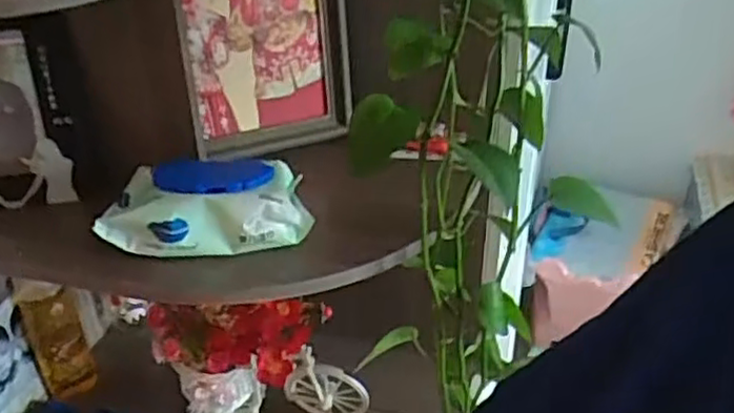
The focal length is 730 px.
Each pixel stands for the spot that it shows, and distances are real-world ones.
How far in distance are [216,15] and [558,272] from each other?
1.393 metres

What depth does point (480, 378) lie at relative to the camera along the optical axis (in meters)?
0.847

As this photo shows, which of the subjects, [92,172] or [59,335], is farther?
[59,335]

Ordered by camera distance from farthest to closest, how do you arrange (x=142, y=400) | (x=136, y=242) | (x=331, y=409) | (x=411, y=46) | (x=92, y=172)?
1. (x=142, y=400)
2. (x=331, y=409)
3. (x=92, y=172)
4. (x=136, y=242)
5. (x=411, y=46)

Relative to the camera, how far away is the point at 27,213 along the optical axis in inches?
30.02

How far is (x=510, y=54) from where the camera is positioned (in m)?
0.655

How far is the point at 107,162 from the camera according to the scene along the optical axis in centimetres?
81.2

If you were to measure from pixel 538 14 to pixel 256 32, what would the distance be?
31.1 cm

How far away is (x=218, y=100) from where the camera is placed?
0.807 m

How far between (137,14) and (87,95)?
0.138 metres

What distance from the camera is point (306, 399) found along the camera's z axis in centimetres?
95.7

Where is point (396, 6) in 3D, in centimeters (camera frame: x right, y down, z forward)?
(2.4, -16.9, 63.8)

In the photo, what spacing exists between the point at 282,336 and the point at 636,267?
1499 millimetres

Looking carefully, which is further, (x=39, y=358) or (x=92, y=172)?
(x=39, y=358)

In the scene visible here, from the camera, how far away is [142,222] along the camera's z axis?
0.648 meters

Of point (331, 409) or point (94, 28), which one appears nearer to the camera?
point (94, 28)

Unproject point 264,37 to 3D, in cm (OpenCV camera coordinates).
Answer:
(-11.3, -18.4, 80.4)

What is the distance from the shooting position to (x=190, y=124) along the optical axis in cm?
80.0

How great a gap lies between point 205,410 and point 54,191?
1.144ft

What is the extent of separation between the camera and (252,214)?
660mm

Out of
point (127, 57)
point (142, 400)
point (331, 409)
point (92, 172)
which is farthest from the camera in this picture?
point (142, 400)

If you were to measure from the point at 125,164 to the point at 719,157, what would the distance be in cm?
198.2

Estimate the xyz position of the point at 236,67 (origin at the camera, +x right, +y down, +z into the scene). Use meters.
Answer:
(-0.144, -0.151, 0.802)
